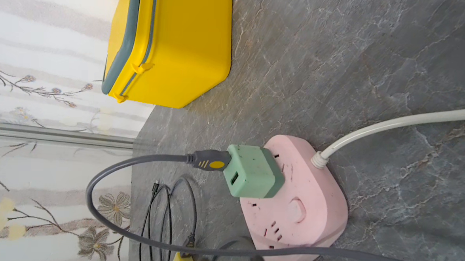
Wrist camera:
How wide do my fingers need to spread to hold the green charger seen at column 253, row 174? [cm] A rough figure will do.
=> Something like 5 cm.
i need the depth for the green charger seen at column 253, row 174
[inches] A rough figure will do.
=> 8 in or so.
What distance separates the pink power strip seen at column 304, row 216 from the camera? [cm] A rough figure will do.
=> Close to 21 cm.
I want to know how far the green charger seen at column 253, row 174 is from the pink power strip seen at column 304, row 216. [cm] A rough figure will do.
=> About 5 cm apart.
